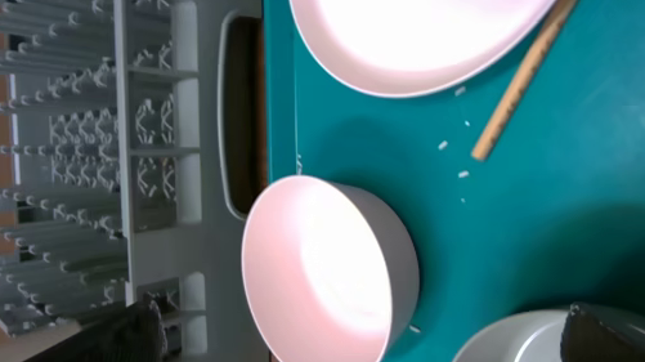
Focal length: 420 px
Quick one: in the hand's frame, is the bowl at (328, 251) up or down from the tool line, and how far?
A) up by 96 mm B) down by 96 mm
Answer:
B) down by 96 mm
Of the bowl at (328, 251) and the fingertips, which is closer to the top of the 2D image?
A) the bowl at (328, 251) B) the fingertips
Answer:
A) the bowl at (328, 251)
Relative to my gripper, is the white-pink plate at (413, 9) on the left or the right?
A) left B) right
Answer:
B) right
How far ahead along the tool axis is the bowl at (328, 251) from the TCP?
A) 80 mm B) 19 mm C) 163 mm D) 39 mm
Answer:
C) 163 mm
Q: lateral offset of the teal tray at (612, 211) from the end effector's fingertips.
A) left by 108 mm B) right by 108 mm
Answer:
B) right by 108 mm
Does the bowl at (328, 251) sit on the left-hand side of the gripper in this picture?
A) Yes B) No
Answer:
A) Yes
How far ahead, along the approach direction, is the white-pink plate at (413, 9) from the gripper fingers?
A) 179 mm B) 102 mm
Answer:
A) 179 mm
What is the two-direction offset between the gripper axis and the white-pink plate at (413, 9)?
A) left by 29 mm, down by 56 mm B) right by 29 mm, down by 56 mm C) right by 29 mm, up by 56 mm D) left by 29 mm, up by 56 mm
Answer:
C) right by 29 mm, up by 56 mm
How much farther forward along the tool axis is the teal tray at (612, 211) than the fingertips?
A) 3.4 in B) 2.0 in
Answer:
A) 3.4 in
